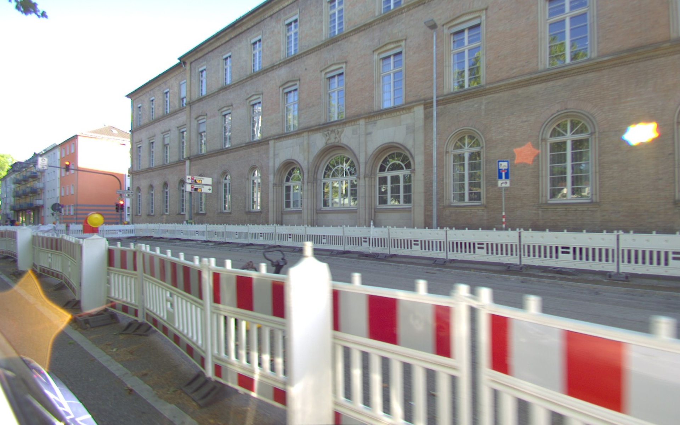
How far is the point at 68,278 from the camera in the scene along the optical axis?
653 centimetres

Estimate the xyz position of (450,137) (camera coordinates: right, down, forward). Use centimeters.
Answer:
(442, -274, 1349)

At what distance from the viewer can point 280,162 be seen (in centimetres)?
2001

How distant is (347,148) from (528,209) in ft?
27.0

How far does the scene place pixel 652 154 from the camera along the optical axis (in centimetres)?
971

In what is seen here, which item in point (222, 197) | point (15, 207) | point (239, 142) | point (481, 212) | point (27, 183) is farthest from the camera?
point (15, 207)

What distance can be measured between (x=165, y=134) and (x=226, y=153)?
10.6 meters

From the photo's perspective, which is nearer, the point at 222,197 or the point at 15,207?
the point at 222,197

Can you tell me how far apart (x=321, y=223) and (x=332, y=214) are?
946 mm

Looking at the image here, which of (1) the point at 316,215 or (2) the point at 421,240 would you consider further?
(1) the point at 316,215

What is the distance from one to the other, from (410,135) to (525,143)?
172 inches

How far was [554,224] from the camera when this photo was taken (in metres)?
11.2

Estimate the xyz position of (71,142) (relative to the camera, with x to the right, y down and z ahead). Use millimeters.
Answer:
(-36241, -9203, 48666)

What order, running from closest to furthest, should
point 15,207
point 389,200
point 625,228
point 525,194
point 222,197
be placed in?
point 625,228 < point 525,194 < point 389,200 < point 222,197 < point 15,207

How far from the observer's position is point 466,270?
10.2 metres

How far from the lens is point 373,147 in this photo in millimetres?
15810

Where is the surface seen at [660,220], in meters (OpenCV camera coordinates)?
(8.83, 0.23, 9.58)

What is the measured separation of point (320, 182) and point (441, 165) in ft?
22.5

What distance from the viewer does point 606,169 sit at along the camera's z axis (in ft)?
34.0

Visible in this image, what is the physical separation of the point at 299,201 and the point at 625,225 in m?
14.0

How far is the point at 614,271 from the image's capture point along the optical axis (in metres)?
8.59

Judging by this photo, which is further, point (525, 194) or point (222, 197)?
point (222, 197)

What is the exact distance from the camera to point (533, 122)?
38.1ft
